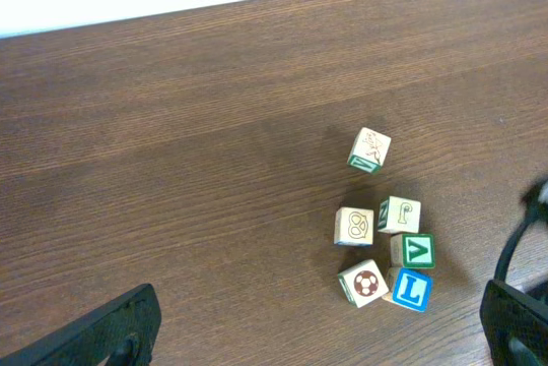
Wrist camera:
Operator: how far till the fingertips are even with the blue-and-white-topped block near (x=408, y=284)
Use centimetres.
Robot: around 14.6 cm
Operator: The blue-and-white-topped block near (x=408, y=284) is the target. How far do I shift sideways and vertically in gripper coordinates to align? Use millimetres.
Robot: 74 mm to the right and 130 mm down
